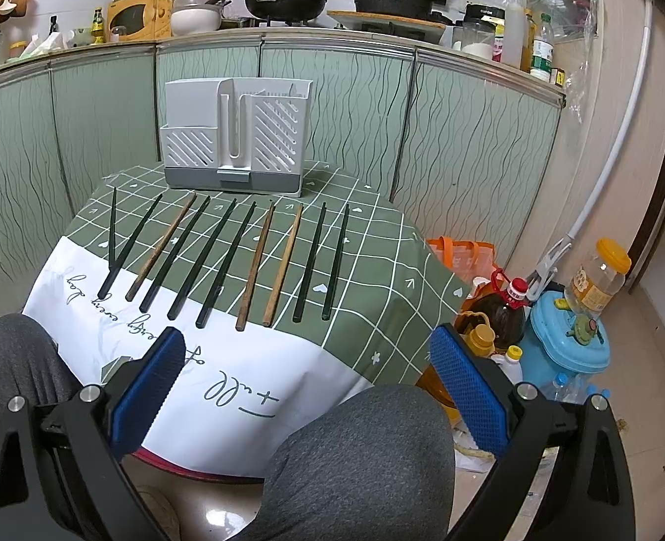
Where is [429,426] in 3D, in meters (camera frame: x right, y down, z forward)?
(0.080, 0.125, 0.213)

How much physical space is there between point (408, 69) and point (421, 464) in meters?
0.824

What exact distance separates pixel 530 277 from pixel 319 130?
0.732 meters

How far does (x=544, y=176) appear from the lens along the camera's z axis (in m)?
0.698

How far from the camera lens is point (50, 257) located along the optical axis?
28.2cm

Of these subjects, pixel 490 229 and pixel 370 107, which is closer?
pixel 370 107

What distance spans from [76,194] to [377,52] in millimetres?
998

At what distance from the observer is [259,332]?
26.4 cm

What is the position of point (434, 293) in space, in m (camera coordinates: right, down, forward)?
(0.137, 0.032, 0.391)

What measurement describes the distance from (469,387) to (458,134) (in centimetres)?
80.1

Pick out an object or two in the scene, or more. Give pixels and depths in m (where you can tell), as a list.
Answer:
- blue lidded container (566, 341)
- white slotted utensil holder (235, 136): 0.418 m
- green checked cloth (388, 252): 0.383 m

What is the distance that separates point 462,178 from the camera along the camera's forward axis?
0.781 m

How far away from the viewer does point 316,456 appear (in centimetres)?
19.8

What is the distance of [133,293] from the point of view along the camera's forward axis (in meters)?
0.267

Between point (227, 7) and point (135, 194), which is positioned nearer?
point (135, 194)

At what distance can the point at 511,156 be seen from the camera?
0.701 m

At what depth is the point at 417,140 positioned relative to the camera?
755mm

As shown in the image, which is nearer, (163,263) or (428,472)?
(428,472)
